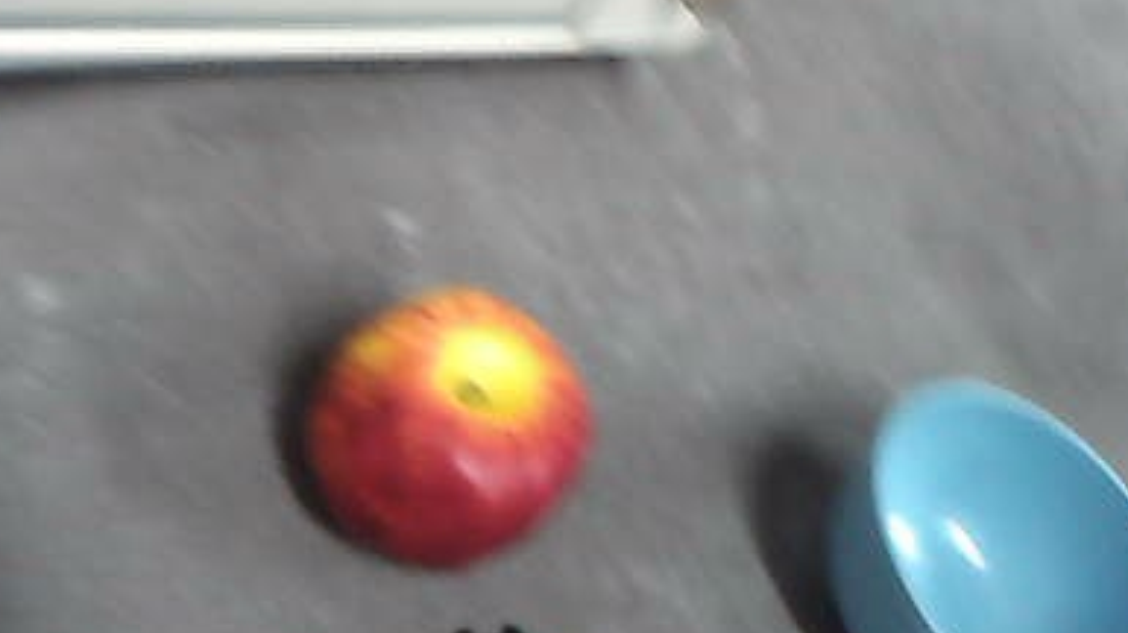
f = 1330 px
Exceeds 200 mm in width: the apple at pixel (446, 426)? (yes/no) no
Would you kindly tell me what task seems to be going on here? It isn't certain from one photo, but the robot may be about to pick up the apple, perhaps to put it in the blue container.
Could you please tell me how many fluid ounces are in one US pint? There are 16 US fluid ounces in one US pint.
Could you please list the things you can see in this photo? A red and yellow apple, a blue bowl or cup, and a whitish straight-edged object on a grey surface.
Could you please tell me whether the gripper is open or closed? I'm afraid I can't tell, as only two small dark shapes that may be its tips show at the bottom edge.
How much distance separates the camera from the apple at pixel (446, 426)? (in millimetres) 350
